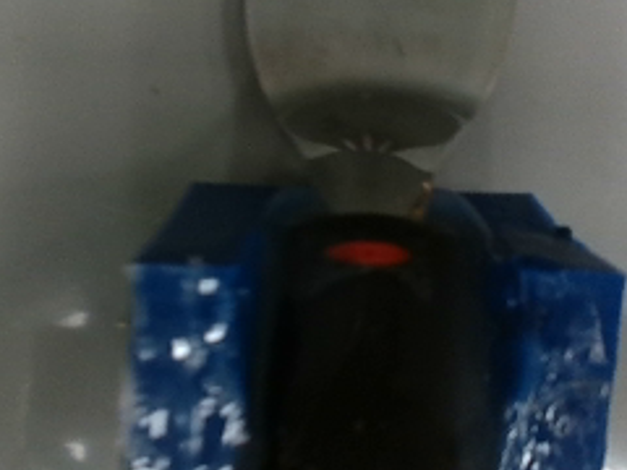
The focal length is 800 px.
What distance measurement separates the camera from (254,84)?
12.9 centimetres

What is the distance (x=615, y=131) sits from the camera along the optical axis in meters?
0.129

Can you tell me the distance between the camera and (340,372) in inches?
3.30

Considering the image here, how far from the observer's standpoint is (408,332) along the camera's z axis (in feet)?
0.281

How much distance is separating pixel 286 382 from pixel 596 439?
32 mm

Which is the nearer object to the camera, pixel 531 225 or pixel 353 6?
pixel 531 225

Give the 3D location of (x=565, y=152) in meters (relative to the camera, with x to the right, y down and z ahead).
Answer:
(0.040, -0.013, 0.128)

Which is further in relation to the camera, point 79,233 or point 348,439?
point 79,233

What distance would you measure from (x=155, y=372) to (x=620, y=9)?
0.314 ft

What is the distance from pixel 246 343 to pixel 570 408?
0.108ft

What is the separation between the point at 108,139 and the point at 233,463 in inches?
2.62

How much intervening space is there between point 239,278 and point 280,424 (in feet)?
0.054

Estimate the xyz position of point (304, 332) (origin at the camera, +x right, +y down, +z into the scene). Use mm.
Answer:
(-1, 11, 88)

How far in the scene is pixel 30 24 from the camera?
13.0cm

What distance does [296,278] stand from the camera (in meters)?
0.093

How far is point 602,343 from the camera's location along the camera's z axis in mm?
79

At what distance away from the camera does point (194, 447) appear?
81 millimetres

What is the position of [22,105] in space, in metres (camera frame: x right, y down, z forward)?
(-0.048, -0.021, 0.130)

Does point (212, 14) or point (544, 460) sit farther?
point (212, 14)

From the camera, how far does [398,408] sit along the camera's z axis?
3.18 inches

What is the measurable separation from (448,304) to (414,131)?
0.038m
